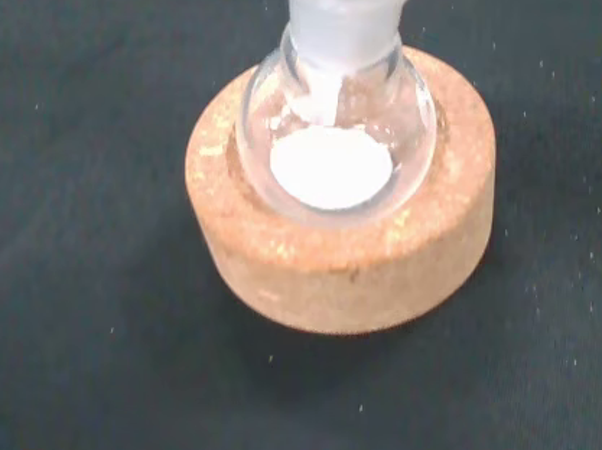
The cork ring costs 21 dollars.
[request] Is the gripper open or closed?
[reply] Can't tell, no gripper is visible
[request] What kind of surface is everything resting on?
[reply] It is a dark, nearly black surface with a few small pale specks on it.
[request] Less than 30 centimeters between the lens and the spot located at <12, 442>?
[reply] yes
[request] Quick sanity check: point <106, 367> more than 9.1 centimeters out from the camera?
[reply] yes
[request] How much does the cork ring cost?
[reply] 21 dollars
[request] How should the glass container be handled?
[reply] Gently, keeping it upright
